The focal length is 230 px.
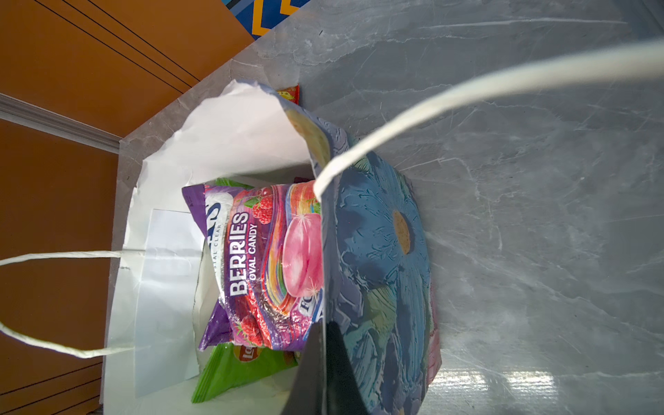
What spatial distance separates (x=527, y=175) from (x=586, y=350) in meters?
0.176

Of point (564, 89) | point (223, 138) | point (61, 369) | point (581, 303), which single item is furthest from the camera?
point (61, 369)

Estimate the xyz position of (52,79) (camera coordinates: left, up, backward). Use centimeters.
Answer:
(66.6, 27.9, -56.9)

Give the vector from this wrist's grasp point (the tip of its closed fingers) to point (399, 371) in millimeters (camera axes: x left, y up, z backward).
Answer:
(-47, -47, -48)

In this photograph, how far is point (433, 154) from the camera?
1.081 feet

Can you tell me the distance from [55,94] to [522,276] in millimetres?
1047

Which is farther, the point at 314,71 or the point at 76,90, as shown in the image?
the point at 76,90

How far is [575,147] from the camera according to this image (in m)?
0.263

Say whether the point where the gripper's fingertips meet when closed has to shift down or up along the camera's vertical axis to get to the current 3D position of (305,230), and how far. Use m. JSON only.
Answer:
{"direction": "up", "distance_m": 0.032}

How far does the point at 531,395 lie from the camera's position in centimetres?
24.4

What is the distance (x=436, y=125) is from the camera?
0.335m

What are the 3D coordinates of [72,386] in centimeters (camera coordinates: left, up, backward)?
(62.3, -43.1, -57.5)

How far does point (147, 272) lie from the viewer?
239mm

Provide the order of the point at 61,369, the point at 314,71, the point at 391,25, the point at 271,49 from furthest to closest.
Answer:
1. the point at 61,369
2. the point at 271,49
3. the point at 314,71
4. the point at 391,25

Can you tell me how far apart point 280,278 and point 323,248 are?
0.066m

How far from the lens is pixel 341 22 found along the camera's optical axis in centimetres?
44.7

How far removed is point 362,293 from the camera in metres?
0.128

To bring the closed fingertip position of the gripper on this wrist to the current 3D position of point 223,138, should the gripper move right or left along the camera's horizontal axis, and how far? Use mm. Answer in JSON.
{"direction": "left", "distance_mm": 73}

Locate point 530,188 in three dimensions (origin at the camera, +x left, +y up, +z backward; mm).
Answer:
(-244, 13, -275)

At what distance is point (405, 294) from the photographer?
0.177 metres

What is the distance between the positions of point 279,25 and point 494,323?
64.0 cm

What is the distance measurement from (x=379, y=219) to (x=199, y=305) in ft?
0.725

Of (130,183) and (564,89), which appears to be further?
(130,183)

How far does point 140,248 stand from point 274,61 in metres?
0.437

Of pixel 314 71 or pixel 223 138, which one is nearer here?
pixel 223 138

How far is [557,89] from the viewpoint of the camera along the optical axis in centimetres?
28.0

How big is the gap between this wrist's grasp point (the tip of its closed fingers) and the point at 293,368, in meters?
0.156
